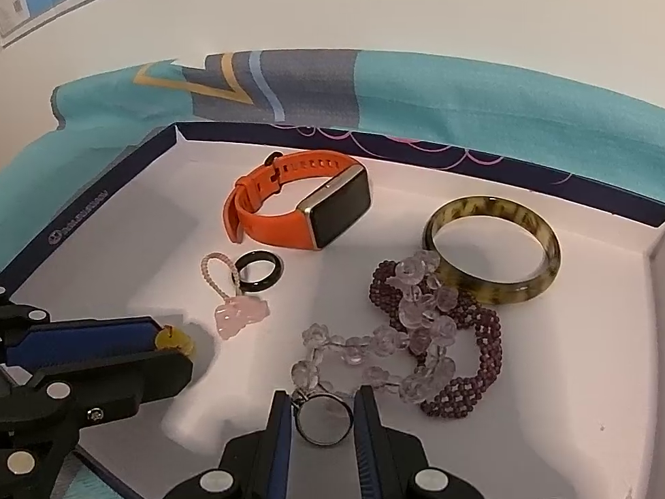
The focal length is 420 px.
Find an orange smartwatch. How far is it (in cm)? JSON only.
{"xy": [326, 211], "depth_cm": 17.7}
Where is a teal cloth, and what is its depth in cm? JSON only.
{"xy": [459, 107], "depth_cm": 23.8}
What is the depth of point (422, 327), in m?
0.14
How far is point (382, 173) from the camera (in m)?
0.20
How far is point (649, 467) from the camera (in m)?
0.10
